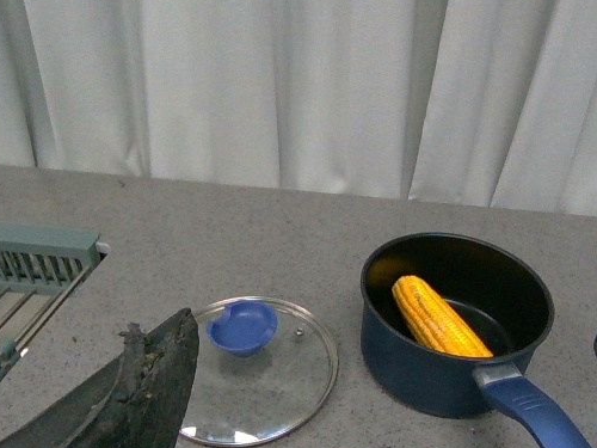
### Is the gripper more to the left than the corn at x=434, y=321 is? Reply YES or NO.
YES

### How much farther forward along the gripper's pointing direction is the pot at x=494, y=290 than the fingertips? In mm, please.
About 322 millimeters

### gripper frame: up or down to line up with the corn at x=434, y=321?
Down

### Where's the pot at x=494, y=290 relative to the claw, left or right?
Right

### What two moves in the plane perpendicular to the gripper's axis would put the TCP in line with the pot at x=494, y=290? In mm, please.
141 millimeters to the right, then 226 millimeters down

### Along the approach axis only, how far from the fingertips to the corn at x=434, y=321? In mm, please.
About 255 millimeters

